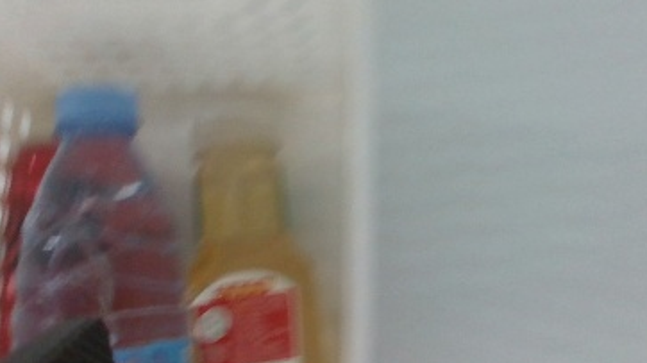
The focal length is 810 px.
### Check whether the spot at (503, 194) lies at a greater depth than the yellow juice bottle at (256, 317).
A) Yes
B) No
A)

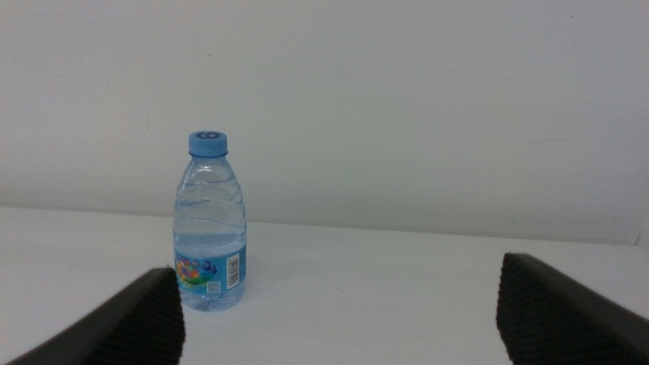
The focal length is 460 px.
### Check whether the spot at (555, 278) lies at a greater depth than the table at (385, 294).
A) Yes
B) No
B)

